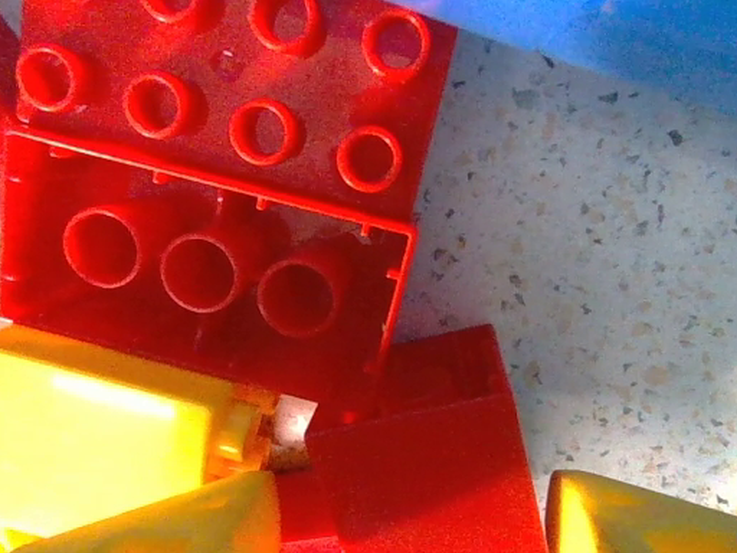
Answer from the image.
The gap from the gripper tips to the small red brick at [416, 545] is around 0.8cm.
